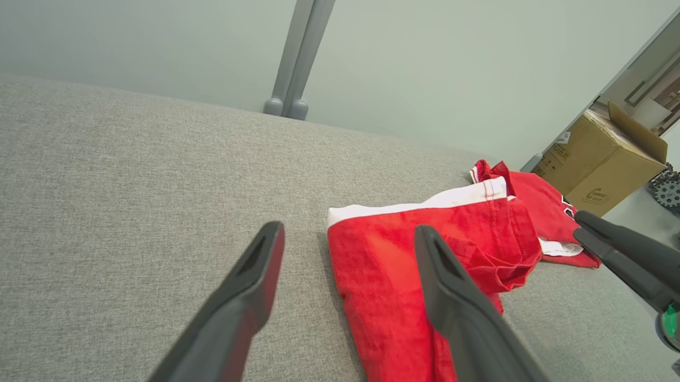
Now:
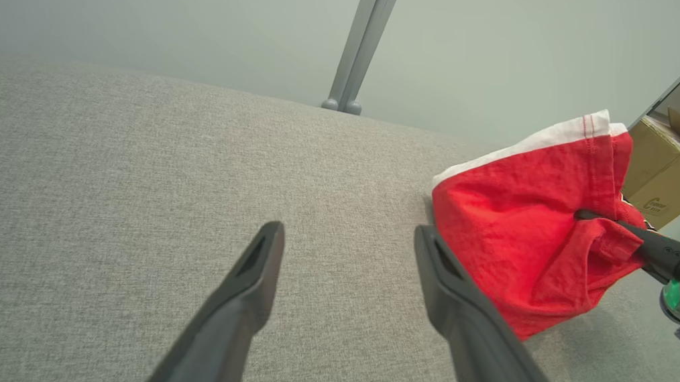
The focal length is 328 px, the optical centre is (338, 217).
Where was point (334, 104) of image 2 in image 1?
[278, 104]
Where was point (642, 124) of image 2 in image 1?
[584, 119]
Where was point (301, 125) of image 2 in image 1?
[226, 136]
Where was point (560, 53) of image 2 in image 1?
[505, 50]
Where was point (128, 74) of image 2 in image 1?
[18, 83]
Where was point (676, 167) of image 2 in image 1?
[615, 159]
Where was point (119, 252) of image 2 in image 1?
out of view
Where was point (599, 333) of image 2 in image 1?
[539, 345]
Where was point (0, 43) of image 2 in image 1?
out of view
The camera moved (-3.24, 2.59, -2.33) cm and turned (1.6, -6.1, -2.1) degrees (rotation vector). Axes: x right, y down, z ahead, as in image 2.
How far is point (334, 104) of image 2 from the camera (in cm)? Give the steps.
In image 1: (278, 104)
Lens distortion: small
Without the rotation = (278, 104) rotated by (-1.6, 6.1, 2.1) degrees = (318, 114)
Parallax in x = 318 - 334 = -16 px
Pixels from centre = 318 - 338 = -20 px
Depth = (focal length * move right - pixels from centre * move ahead) / parallax = (328 * (-3.24) - (-20) * (-2.33)) / (-16) = (-1062.72 - 46.6) / (-16) = -1109.32 / (-16) = 69.3 cm
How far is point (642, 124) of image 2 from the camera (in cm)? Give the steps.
In image 1: (584, 119)
Lens distortion: too large to triangulate
Depth by eye ~ 93.1 cm
